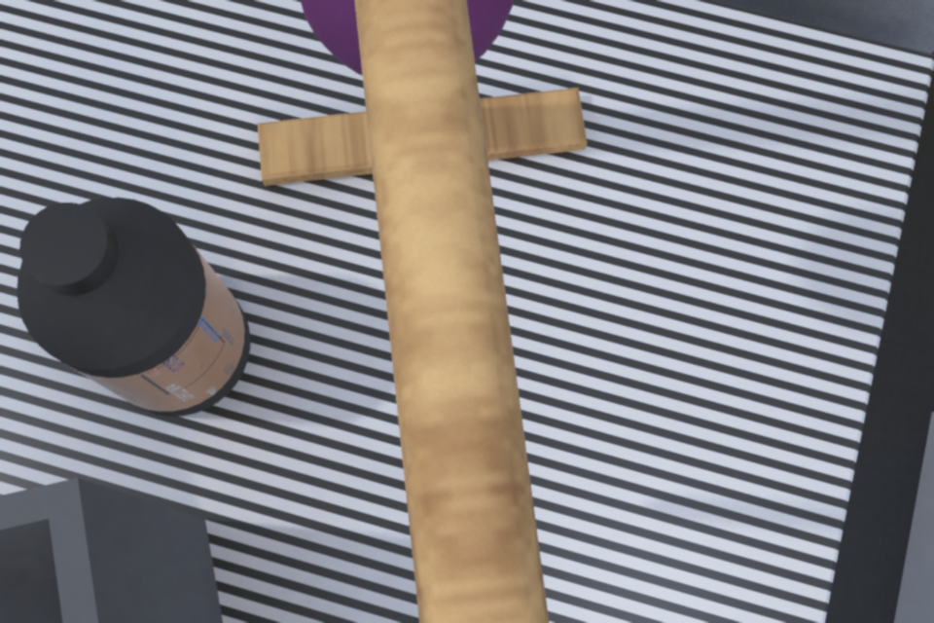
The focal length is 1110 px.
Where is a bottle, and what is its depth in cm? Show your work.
Location: (130, 305)
Edges: (88, 377), (177, 226)
Span in pixels = √((177 - 88)² + (377 - 226)²) = 175 px
True span ≈ 6.7 cm
Depth = focal length × true span / span in pixels = 1110 × 6.7 / 175 = 42.5 cm
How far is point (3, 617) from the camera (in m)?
0.50
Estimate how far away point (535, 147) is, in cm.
54.5
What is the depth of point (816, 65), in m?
0.57
